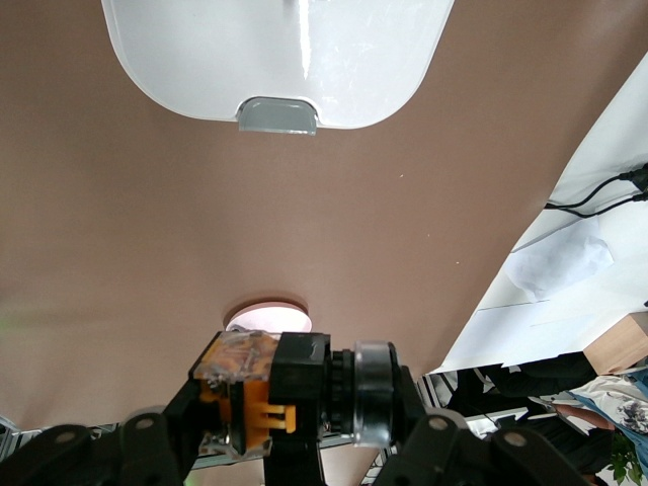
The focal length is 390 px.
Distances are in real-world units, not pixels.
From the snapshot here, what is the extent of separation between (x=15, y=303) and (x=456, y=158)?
761 millimetres

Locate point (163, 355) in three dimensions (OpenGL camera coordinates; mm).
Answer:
(-366, -243, -874)

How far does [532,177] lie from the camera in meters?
0.652

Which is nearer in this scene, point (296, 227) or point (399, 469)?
point (399, 469)

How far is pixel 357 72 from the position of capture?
303 mm

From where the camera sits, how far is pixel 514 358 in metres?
1.320

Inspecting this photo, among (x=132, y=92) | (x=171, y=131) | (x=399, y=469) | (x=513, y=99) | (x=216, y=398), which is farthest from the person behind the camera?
(x=513, y=99)

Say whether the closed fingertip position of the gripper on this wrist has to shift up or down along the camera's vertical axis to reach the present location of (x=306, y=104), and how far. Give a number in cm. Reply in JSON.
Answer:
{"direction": "up", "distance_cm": 17.7}

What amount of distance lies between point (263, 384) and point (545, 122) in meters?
0.604

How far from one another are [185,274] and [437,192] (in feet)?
1.477

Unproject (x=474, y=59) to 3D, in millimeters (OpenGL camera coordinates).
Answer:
(180, 230, -477)

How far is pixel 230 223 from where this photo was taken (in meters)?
0.609

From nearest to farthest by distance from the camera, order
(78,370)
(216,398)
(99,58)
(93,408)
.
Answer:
1. (216,398)
2. (99,58)
3. (78,370)
4. (93,408)

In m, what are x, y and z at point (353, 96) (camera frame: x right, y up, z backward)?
(0.022, 0.122, -0.318)

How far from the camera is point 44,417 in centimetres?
100.3

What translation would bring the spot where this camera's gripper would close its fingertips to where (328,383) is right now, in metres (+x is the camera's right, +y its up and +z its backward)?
(0.011, 0.019, 0.039)

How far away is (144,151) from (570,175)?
675 mm

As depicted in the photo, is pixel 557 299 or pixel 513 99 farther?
pixel 557 299

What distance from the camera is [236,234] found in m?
0.631

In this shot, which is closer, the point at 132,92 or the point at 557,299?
the point at 132,92

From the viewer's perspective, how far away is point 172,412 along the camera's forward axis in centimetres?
12.0

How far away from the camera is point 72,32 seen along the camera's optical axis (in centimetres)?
38.2

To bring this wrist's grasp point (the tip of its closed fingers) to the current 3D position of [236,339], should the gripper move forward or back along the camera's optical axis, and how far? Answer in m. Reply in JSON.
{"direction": "back", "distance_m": 0.021}

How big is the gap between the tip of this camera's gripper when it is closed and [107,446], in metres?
0.076

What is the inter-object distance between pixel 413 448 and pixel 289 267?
627 mm

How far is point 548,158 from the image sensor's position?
0.624m

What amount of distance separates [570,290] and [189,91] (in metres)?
1.041
